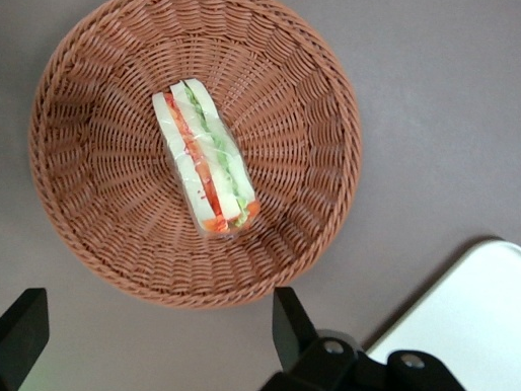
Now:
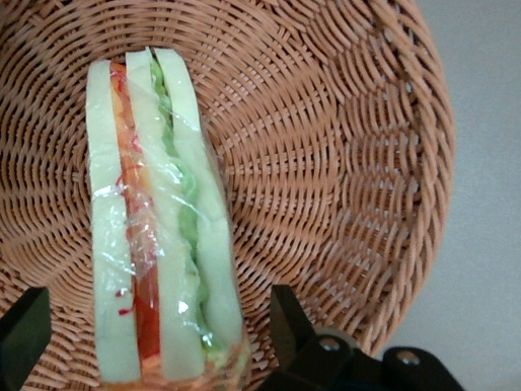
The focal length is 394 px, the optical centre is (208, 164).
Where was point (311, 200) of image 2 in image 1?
[292, 145]
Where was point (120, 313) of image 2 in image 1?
[201, 198]
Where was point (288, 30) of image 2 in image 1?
[255, 53]
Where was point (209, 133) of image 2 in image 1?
[224, 119]
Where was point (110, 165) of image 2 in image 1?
[179, 143]
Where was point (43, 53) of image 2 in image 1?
[123, 96]
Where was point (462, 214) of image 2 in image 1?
[388, 135]
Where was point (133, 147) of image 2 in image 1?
[187, 132]
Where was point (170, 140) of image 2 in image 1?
[205, 125]
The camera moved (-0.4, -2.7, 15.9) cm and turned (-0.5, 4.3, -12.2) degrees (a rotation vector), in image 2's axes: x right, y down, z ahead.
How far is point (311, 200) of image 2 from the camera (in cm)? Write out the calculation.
Match in image 1: (292, 145)
Lens distortion: small
Without the rotation = (292, 145) rotated by (0.5, -4.3, 12.2) degrees = (264, 157)
Parallax in x = 264 - 311 = -47 px
Pixels from centre = 264 - 208 = 56 px
Depth = (focal length * move right - pixels from centre * move ahead) / parallax = (394 * (-0.4) - 56 * 15.9) / (-47) = (-157.6 - 890.4) / (-47) = -1048 / (-47) = 22.3 cm
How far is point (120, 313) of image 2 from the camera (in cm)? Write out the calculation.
Match in image 1: (201, 198)
Lens distortion: small
Without the rotation = (201, 198) rotated by (0.5, -4.3, 12.2) degrees = (165, 189)
Parallax in y = 189 - 313 = -124 px
Pixels from centre = 189 - 164 = 25 px
Depth = (focal length * move down - pixels from centre * move ahead) / parallax = (394 * (-2.7) - 25 * 15.9) / (-124) = (-1063.8 - 397.5) / (-124) = -1461.3 / (-124) = 11.8 cm
